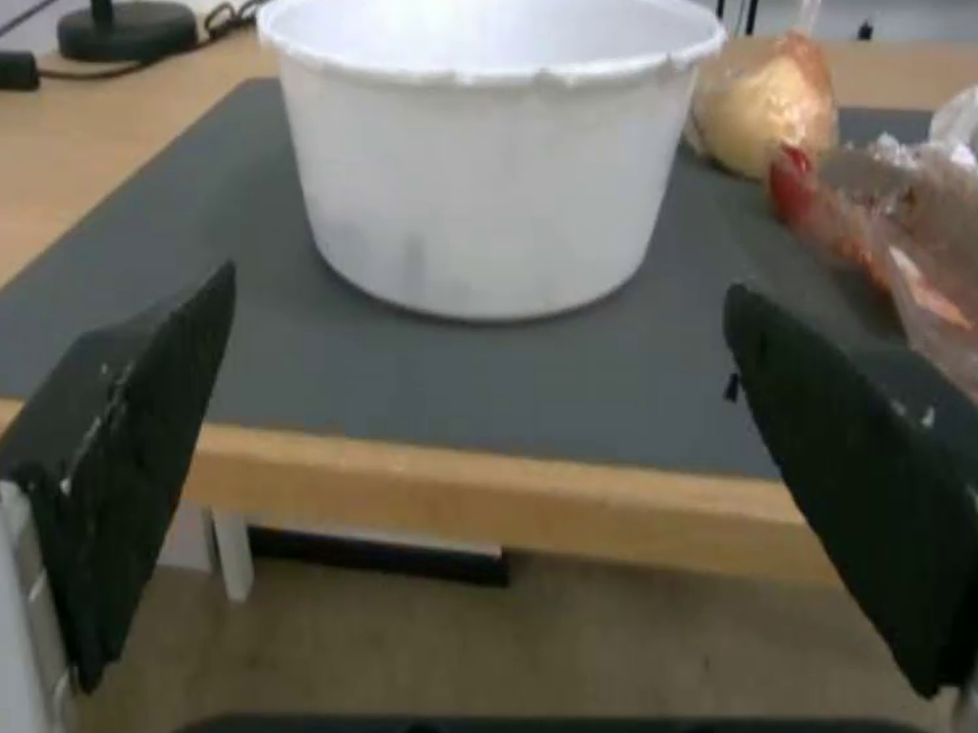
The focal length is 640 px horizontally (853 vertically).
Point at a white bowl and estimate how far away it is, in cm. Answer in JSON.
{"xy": [494, 137], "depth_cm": 25.3}
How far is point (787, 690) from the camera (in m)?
1.022
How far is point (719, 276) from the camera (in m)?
0.330
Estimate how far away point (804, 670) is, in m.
1.048
